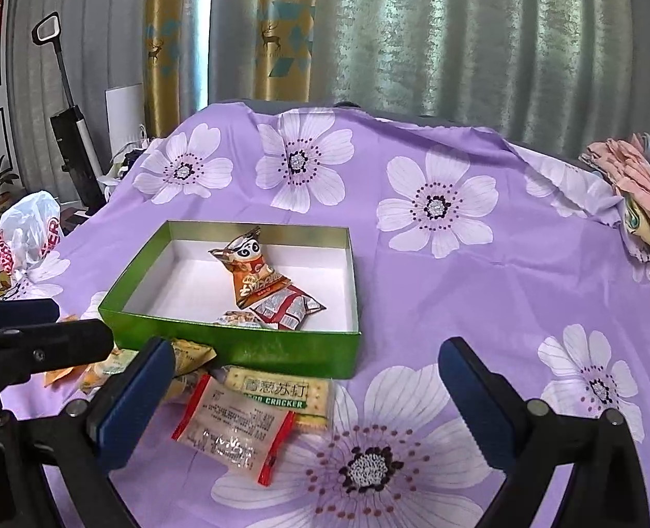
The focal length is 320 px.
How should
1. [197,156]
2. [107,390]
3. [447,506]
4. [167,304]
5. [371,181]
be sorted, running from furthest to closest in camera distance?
[197,156] > [371,181] > [167,304] > [447,506] > [107,390]

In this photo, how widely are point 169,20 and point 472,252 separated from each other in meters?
1.33

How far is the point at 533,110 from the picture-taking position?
0.82m

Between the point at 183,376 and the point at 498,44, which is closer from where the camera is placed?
the point at 183,376

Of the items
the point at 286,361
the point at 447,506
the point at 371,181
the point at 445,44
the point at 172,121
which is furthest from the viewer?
the point at 172,121

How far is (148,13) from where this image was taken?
85.0 cm

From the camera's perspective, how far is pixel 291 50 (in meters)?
0.90

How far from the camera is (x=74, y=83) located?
1057mm

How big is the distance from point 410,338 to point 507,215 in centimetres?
33.7

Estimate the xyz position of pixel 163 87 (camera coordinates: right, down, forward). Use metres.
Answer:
(-0.656, -0.717, 1.026)

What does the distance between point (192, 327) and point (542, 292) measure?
0.51 metres

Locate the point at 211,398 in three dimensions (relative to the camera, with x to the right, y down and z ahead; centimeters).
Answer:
(-9.8, 12.0, 25.1)

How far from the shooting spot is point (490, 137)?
50.8cm

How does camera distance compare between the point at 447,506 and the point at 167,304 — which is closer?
the point at 447,506

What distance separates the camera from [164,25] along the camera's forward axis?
2.870ft

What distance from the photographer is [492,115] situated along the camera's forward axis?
86.0 centimetres

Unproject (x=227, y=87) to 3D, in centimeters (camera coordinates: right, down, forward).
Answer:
(-35.6, -64.9, 100.4)

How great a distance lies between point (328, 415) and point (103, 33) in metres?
1.70

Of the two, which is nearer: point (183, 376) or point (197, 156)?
point (183, 376)

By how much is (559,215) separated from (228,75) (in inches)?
43.84

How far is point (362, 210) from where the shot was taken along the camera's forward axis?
620 millimetres

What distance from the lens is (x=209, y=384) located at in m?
0.26

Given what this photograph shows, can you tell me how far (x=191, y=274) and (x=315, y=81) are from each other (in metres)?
0.86
